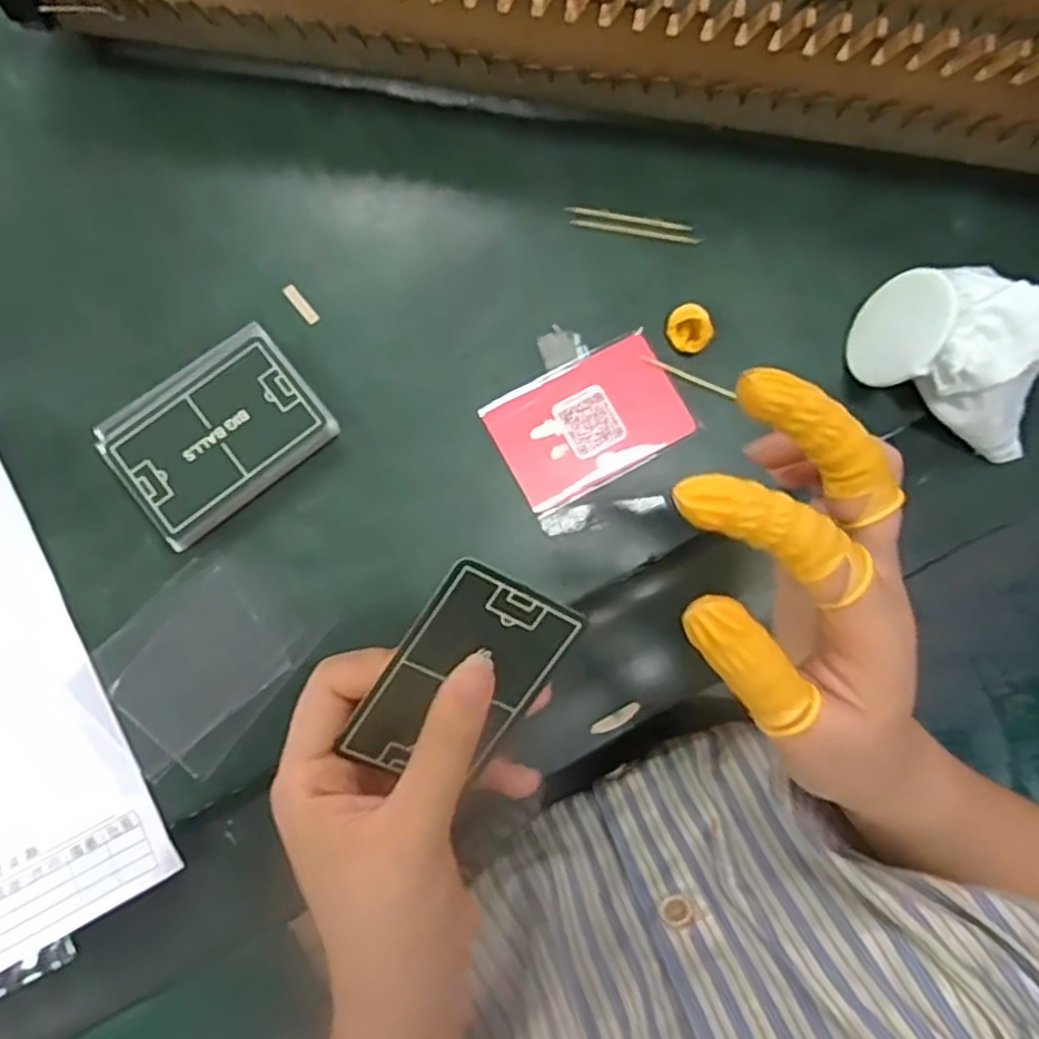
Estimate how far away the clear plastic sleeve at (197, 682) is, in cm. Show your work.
Edge pixels: (298, 607), (145, 776)
True span ~ 9.9 cm
Span in the image = sqrt((298 - 145)**2 + (776 - 607)**2) = 228 px
Focal length ~ 760 px
Distance from the camera = focal length * true span / span in the image = 760 * 9.9 / 228 = 33.0 cm
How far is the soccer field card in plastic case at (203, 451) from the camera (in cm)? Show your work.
Edge pixels: (130, 497), (297, 372)
True span ~ 9.3 cm
Span in the image = sqrt((297 - 130)**2 + (497 - 372)**2) = 209 px
Distance from the camera = focal length * true span / span in the image = 760 * 9.3 / 209 = 33.8 cm
